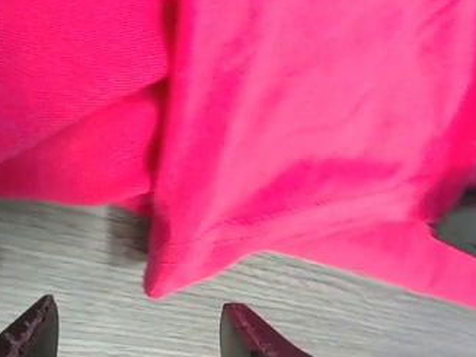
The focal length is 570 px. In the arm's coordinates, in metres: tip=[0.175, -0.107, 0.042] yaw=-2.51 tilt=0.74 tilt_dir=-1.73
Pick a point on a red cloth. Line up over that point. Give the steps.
Red cloth: at (286, 72)
Where the gripper would land: (81, 266)
Gap right in the image ≈ 0.056 m
Gap up in the image ≈ 0.057 m
Image right, in the arm's axes = (cos(yaw), sin(yaw)) = (cos(-2.51), sin(-2.51)) = (-0.807, -0.590)
Image up, in the arm's axes = (-sin(yaw), cos(yaw)) = (0.590, -0.807)
Move = gap right * image right + gap up * image up = 0.056 * (-0.807, -0.590) + 0.057 * (0.590, -0.807) = (-0.012, -0.079) m
Target = tip + move = (0.175, -0.107) + (-0.012, -0.079) = (0.163, -0.186) m
Distance to move = sqrt((-0.012)^2 + (-0.079)^2) = 0.080 m
Lined up before moving (within 0.02 m)? 0.080 >= 0.02, so no
